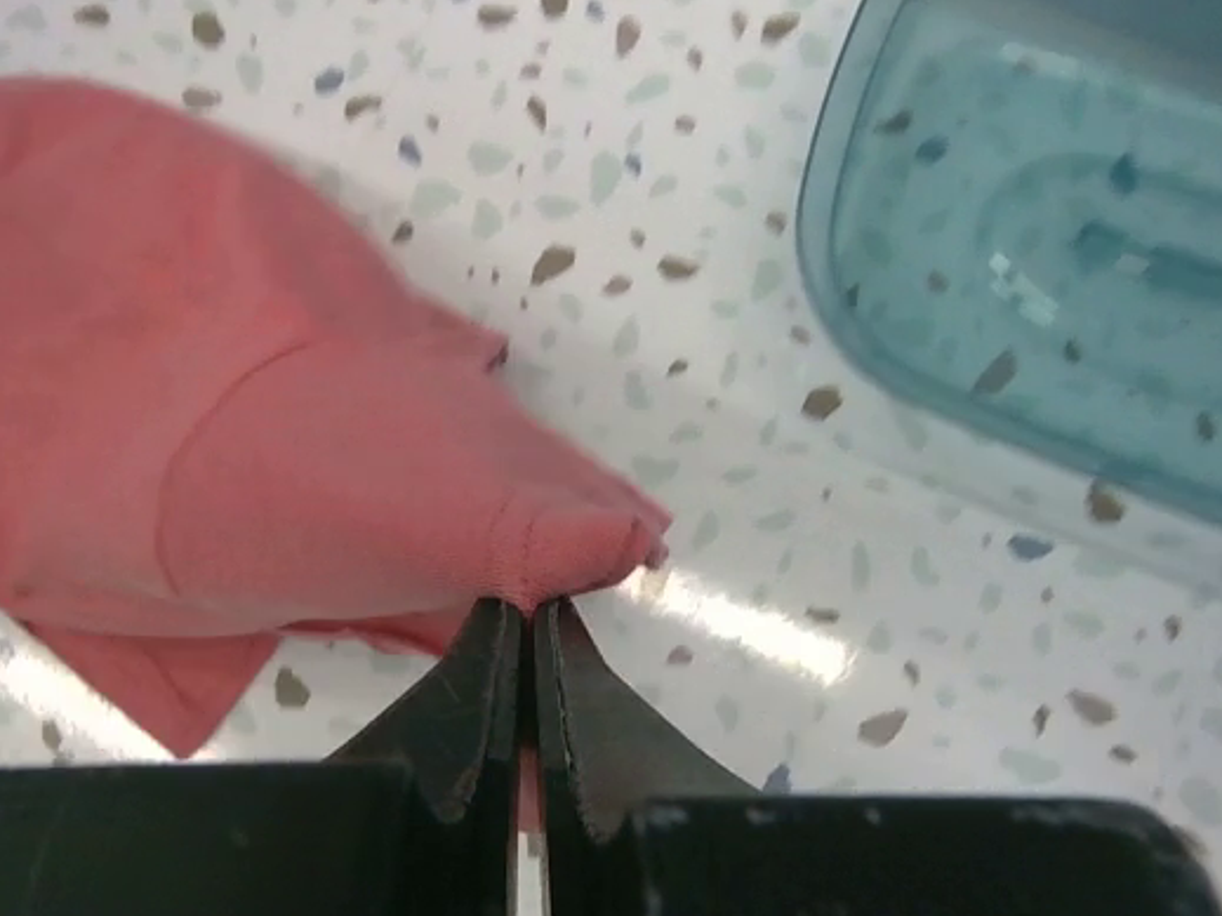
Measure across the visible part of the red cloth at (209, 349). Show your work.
True size ≈ 23.7 cm
Opposite edges: (53, 649), (297, 181)
Apparent size = √((297 − 53)² + (649 − 181)²) = 528 px
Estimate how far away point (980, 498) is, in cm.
41.3
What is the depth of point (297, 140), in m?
0.46
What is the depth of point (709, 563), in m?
0.42
